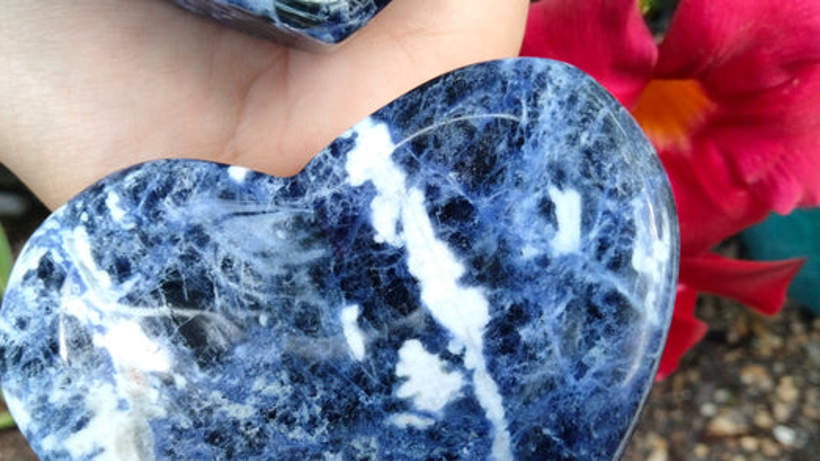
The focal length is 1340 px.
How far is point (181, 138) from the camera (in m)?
0.342
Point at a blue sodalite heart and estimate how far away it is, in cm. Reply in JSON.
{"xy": [356, 356], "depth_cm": 28.6}
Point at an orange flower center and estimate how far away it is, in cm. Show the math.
Pixel: (671, 110)
Edge pixels: (643, 129), (704, 90)
Size in pixels = √((704 − 643)² + (129 − 90)²) = 72 px
Actual size ≈ 1.9 cm
Depth = focal length × actual size / size in pixels = 1340 × 1.9 / 72 = 35.4 cm
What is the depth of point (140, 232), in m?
0.289
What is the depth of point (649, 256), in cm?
28.4
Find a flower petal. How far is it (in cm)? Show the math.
Pixel: (740, 279)
Edge pixels: (679, 270), (787, 286)
Size in pixels = √((787 − 679)² + (286 − 270)²) = 109 px
Actual size ≈ 2.8 cm
Depth = focal length × actual size / size in pixels = 1340 × 2.8 / 109 = 34.4 cm
